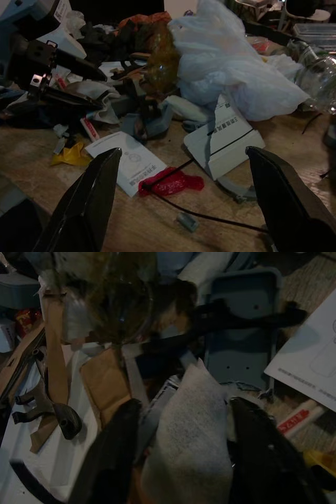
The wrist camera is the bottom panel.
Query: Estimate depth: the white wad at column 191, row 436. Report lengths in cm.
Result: Roughly 9.4 cm from the viewpoint.
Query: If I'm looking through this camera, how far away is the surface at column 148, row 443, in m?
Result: Roughly 0.100 m.
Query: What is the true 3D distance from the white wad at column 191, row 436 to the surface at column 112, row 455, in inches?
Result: ~1.4 in
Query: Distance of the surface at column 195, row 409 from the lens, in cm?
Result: Roughly 9.7 cm from the viewpoint.
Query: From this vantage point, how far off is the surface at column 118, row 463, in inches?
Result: That's 2.7 in.
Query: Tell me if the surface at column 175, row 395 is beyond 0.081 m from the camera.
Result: yes
